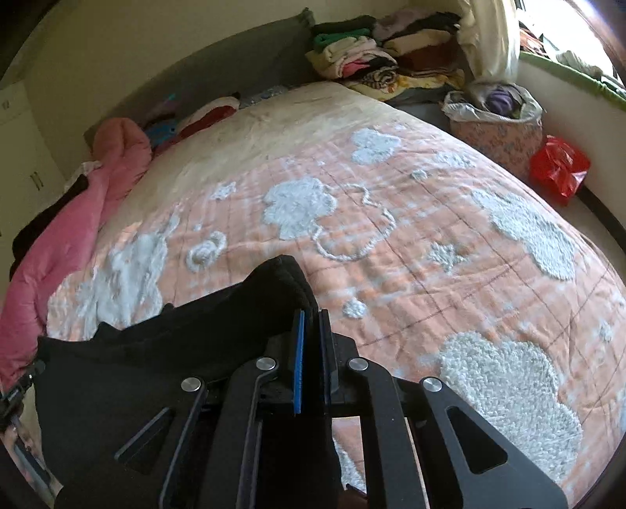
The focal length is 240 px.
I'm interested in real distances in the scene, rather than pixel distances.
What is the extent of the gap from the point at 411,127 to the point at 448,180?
223mm

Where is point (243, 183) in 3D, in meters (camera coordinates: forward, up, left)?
(0.410, 0.132, 0.122)

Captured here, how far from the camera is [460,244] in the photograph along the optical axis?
186 millimetres

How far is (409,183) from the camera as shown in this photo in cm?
26.8

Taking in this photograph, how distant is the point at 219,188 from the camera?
43.2 cm

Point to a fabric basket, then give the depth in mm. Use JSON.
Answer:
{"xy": [497, 129], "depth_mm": 732}

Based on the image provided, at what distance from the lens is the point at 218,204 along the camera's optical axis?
37.8cm

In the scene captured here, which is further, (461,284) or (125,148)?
(125,148)

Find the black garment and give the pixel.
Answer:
(157, 360)

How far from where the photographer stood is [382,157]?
1.086 feet

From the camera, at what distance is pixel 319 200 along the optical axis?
29.4cm

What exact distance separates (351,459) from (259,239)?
0.771ft

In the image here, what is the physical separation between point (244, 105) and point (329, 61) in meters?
0.624

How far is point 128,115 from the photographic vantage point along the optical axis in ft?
3.957

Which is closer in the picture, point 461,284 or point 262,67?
point 461,284

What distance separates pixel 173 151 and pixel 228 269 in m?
1.165

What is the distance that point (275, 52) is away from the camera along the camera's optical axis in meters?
1.155

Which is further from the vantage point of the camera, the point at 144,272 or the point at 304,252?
the point at 144,272

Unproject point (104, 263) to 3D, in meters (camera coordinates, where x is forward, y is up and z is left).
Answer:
(0.379, -0.016, 0.452)
